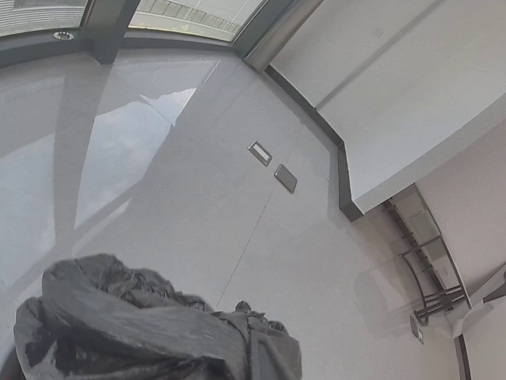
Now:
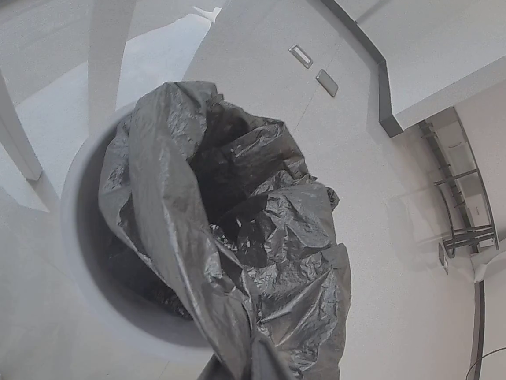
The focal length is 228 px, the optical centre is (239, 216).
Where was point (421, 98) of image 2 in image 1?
[380, 182]
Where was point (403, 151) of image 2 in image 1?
[365, 228]
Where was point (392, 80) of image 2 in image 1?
[351, 163]
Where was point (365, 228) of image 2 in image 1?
[329, 329]
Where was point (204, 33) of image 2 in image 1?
[161, 137]
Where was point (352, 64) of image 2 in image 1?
[311, 152]
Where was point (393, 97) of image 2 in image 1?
[352, 182]
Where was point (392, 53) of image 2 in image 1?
[350, 135]
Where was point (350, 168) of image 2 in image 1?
[311, 267]
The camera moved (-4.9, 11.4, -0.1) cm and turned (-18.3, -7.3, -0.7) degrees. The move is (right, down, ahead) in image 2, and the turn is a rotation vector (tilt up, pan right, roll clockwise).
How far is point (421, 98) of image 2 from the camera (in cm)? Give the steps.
In image 1: (380, 182)
Lens distortion: too large to triangulate
Depth ≈ 93.9 cm
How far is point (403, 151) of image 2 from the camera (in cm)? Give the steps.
In image 1: (365, 228)
Lens distortion: too large to triangulate
Depth ≈ 128.5 cm
